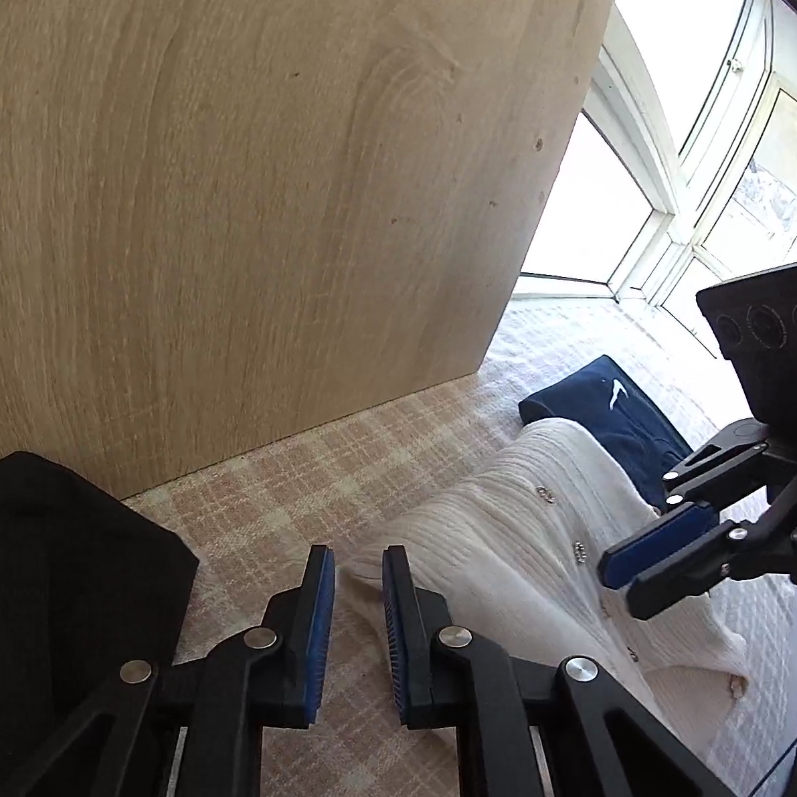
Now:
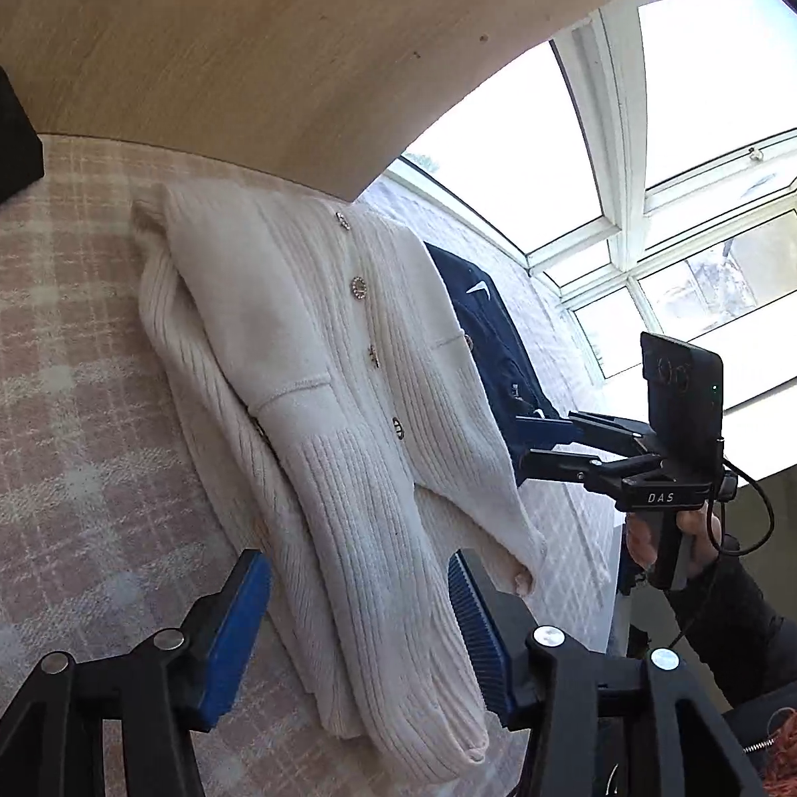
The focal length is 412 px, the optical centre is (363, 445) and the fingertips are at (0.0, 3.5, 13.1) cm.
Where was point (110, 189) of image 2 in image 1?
[279, 539]
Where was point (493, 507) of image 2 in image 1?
[705, 646]
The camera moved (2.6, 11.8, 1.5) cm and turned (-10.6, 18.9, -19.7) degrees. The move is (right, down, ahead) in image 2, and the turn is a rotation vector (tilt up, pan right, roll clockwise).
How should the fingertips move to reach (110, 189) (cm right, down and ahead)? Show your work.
Same point in image 1: (279, 539)
Lens distortion: too large to triangulate
Depth ≈ 15.3 cm
Right of the camera ≈ -13.2 cm
Down from the camera ≈ -13.3 cm
Offset = (right, down, depth) - fingertips = (-13.2, -13.3, 15.3) - (0.0, 3.5, 13.1) = (-13.2, -16.8, 2.2) cm
Is that point where the fingertips would close? no
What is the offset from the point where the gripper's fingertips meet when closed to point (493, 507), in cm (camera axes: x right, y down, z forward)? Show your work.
Same point in image 1: (705, 646)
Lens distortion: too large to triangulate
Depth ≈ 22.6 cm
Right of the camera ≈ 7.5 cm
Down from the camera ≈ 3.6 cm
Offset = (right, down, depth) - fingertips = (7.5, 3.6, 22.6) - (0.0, 3.5, 13.1) = (7.5, 0.1, 9.5) cm
Is that point where the fingertips would close? no
